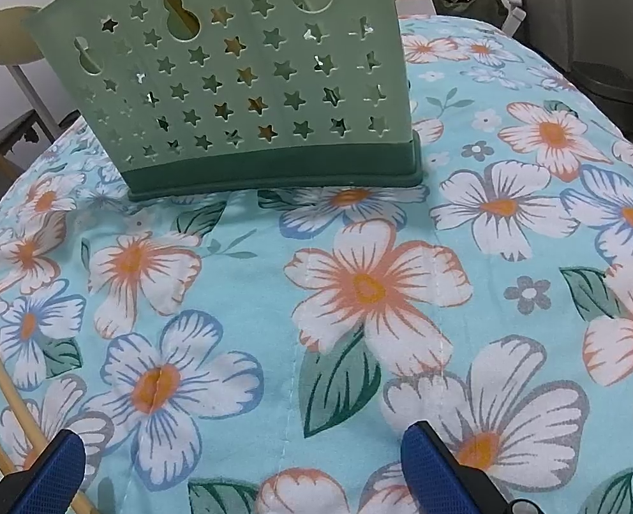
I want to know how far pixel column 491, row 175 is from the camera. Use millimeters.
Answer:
Estimated at 177 millimeters.
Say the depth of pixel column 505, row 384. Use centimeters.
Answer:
About 10.8 centimeters from the camera.
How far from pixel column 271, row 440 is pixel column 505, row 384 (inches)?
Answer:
roughly 3.0 inches
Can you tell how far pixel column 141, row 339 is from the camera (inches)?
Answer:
It's roughly 5.6 inches from the lens.
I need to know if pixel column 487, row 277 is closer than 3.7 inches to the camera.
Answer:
No.
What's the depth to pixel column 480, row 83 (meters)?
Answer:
I'd say 0.236 meters.
